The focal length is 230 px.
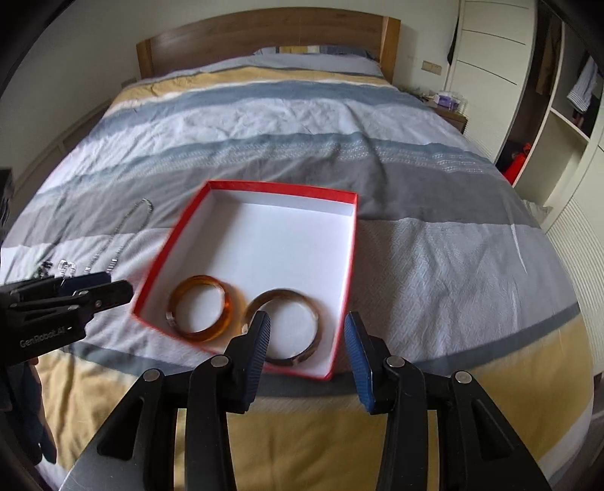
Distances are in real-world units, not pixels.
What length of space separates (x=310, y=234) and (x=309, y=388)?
6.74 inches

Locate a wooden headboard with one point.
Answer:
(264, 30)

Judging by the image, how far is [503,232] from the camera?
28.7 centimetres

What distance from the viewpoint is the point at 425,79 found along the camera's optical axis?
1.212 m

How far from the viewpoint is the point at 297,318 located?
0.219 m

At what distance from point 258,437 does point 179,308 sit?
6.08 inches

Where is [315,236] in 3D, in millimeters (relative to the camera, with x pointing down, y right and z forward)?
(-25, 10, 276)

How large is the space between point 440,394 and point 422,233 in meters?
0.254

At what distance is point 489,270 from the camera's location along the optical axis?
24.5cm

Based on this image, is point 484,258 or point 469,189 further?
point 469,189

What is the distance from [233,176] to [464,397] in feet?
1.259

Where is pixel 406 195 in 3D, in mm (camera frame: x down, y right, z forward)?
(-95, 152, 325)

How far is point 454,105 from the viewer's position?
1.122m

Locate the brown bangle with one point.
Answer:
(279, 292)

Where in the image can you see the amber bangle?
[226, 302]

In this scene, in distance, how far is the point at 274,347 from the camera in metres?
0.203

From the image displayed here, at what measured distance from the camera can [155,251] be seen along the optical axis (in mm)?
262

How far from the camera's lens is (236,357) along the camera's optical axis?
83 mm

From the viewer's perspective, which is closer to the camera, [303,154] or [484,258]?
[484,258]

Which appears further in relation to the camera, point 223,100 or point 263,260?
point 223,100
